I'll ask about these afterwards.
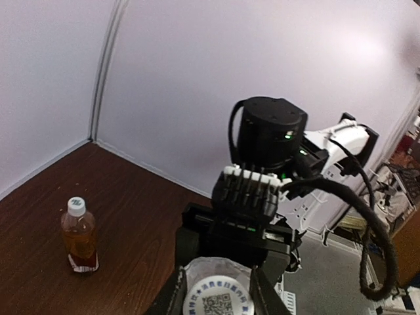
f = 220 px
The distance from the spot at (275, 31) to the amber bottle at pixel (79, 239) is 69.5 cm.
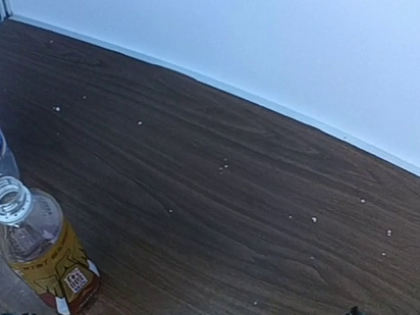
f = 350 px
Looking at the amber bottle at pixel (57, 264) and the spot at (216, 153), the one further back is the spot at (216, 153).
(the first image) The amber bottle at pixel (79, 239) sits 31.7 cm from the camera.
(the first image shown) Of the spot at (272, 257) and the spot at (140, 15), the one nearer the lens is the spot at (272, 257).
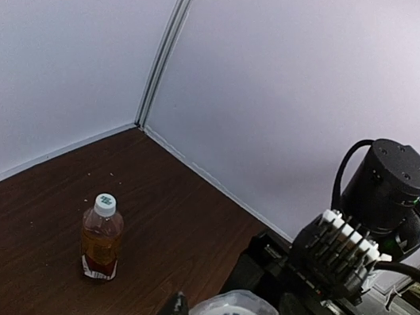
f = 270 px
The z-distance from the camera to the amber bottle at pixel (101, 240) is 35.7 cm.
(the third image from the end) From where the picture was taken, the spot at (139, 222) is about 55.5 cm away.
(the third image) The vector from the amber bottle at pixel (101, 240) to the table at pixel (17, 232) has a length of 22.8 cm.
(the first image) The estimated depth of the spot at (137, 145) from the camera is 79.5 cm.
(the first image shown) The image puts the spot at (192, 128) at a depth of 72.5 cm.
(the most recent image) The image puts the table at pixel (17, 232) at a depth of 41.8 cm.
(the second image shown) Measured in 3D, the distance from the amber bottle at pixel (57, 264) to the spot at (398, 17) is 47.4 cm.
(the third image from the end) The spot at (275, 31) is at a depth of 54.8 cm.
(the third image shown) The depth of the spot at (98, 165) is 65.4 cm.
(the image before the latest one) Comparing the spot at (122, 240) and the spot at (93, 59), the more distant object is the spot at (93, 59).
